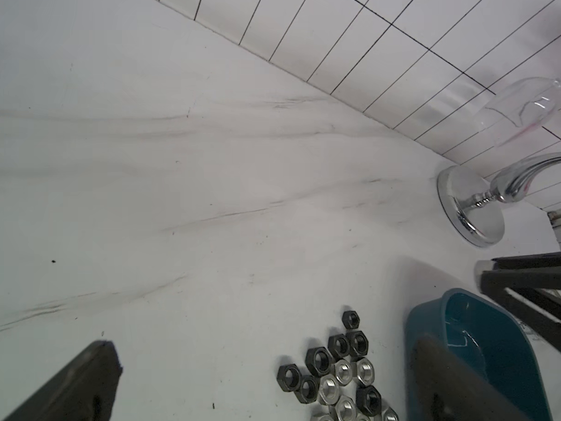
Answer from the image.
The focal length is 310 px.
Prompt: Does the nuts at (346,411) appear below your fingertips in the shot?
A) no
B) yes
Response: B) yes

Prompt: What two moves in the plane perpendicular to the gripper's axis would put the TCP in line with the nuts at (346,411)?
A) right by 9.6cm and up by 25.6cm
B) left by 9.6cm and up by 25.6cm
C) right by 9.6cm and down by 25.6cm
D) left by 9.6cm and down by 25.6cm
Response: C) right by 9.6cm and down by 25.6cm

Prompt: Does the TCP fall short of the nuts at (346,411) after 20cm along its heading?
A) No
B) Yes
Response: A) No

